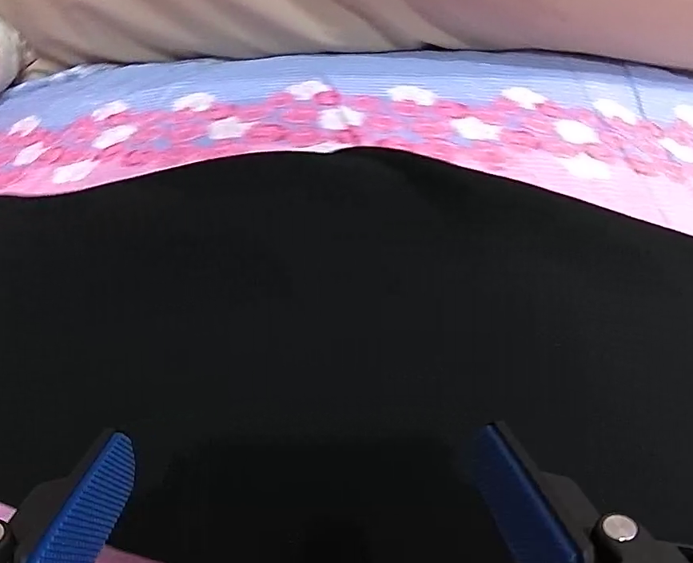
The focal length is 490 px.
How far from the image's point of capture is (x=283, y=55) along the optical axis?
0.485 metres

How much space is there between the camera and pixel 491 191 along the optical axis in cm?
26.3

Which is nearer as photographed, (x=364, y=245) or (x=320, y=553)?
(x=320, y=553)

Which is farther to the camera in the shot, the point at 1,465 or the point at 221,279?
the point at 221,279

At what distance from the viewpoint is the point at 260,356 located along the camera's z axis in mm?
209

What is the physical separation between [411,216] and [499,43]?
300 millimetres

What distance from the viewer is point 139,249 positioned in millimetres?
251

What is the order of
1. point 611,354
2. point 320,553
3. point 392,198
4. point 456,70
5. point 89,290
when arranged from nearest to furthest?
1. point 320,553
2. point 611,354
3. point 89,290
4. point 392,198
5. point 456,70

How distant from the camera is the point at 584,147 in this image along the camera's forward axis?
35.5cm

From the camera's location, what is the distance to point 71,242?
9.91 inches

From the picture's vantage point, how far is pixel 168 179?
0.277m

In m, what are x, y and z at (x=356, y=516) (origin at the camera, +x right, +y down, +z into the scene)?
(0.005, 0.083, 0.161)

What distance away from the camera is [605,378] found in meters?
0.196

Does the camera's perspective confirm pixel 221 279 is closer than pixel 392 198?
Yes

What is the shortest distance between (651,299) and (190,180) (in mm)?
267

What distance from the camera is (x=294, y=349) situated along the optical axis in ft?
0.696

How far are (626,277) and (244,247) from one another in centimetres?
20.5

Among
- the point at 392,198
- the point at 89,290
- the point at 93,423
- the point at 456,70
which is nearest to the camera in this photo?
the point at 93,423

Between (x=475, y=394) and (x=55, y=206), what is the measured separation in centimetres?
26.1

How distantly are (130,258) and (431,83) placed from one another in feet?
1.044

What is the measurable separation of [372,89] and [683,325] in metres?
0.323

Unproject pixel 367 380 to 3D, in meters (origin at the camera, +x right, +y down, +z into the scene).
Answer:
(0.009, 0.041, 0.201)

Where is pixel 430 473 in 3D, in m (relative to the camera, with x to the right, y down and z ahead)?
(0.032, 0.071, 0.172)
